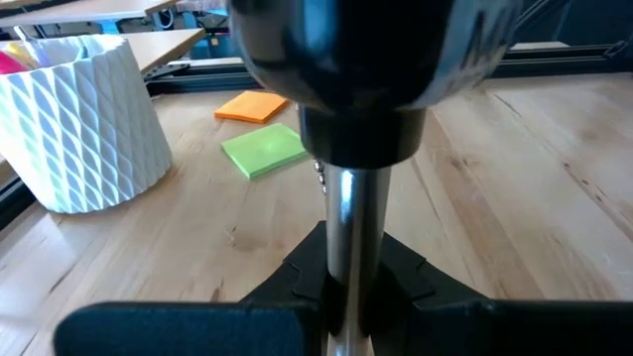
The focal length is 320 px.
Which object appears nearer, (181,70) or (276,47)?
(276,47)

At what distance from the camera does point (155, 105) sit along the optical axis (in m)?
0.45

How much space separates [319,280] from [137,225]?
24.8 centimetres

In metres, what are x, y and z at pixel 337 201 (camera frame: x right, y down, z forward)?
(0.004, 0.005, 0.063)

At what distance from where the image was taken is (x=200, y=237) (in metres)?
0.25

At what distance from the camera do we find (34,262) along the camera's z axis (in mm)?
237

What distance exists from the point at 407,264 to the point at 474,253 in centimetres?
17.8

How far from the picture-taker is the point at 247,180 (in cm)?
30.2

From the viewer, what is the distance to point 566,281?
200 millimetres

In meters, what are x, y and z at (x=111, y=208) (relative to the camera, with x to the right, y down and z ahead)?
(-0.180, 0.027, 0.281)

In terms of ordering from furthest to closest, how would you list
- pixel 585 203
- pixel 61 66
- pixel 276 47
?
1. pixel 585 203
2. pixel 61 66
3. pixel 276 47

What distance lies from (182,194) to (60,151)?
9.4 cm

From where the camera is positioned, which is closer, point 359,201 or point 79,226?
point 359,201

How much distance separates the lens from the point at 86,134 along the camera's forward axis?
241 mm

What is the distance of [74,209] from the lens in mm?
268

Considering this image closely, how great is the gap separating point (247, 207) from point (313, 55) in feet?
0.79

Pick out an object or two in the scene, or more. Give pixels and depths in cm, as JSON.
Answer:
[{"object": "white ribbed cup", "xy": [79, 122], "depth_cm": 23.5}]

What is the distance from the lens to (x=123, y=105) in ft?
0.85
